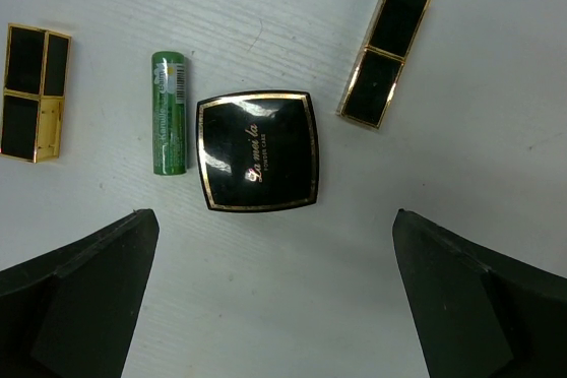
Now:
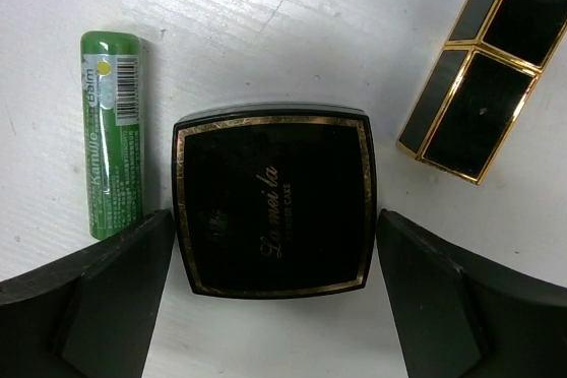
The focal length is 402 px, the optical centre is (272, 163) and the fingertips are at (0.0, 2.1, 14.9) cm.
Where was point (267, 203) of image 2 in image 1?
[252, 146]
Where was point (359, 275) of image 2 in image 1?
[311, 194]
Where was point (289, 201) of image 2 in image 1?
[264, 145]
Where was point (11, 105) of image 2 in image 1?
[103, 99]
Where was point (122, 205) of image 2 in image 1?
[178, 152]
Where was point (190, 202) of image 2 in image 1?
[207, 148]
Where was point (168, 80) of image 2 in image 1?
[196, 80]
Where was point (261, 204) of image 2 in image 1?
[248, 147]
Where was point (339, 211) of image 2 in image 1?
[297, 151]
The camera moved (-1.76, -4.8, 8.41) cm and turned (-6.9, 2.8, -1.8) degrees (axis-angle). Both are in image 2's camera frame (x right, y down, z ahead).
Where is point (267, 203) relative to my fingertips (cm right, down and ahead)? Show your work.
In image 1: (252, 146)
Lens distortion: small
With the camera's turn undone = (252, 146) rotated by (6.9, -2.8, 1.8) degrees = (233, 96)
Disparity in y = 96 − 203 = -107 px
Pixels from centre = 96 − 163 = -67 px
Depth = (focal length × move down − pixels from centre × move ahead) ÷ disparity = (402 × (-4.8) − (-67) × 8.41) ÷ (-107) = (-1929.6 − (-563.47)) ÷ (-107) = -1366.13 ÷ (-107) = 12.8 cm
Right of the camera = (x − centre x) × depth ÷ focal length = (267 − 272) × 12.8 ÷ 402 = -0.2 cm
Down from the camera = (y − centre y) × depth ÷ focal length = (203 − 163) × 12.8 ÷ 402 = 1.3 cm
From the fingertips = (right, down, depth) − fingertips = (-0.2, 1.3, 12.8) − (0.0, 2.1, 14.9) = (-0.2, -0.8, -2.1) cm
Would the fingertips close on that exact spot? no
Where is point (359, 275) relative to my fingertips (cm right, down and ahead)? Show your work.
In image 1: (311, 194)
Lens distortion: small
With the camera's turn undone = (311, 194) rotated by (6.9, -2.8, 1.8) degrees = (291, 146)
Disparity in y = 146 − 275 = -129 px
Pixels from centre = 146 − 163 = -17 px
Depth = (focal length × move down − pixels from centre × move ahead) ÷ disparity = (402 × (-4.8) − (-17) × 8.41) ÷ (-129) = (-1929.6 − (-142.97)) ÷ (-129) = -1786.63 ÷ (-129) = 13.8 cm
Right of the camera = (x − centre x) × depth ÷ focal length = (359 − 272) × 13.8 ÷ 402 = 3.0 cm
Down from the camera = (y − centre y) × depth ÷ focal length = (275 − 163) × 13.8 ÷ 402 = 3.8 cm
From the fingertips = (right, down, depth) − fingertips = (3.0, 3.8, 13.8) − (0.0, 2.1, 14.9) = (3.0, 1.7, -1.1) cm
Would the fingertips close on that exact spot? maybe
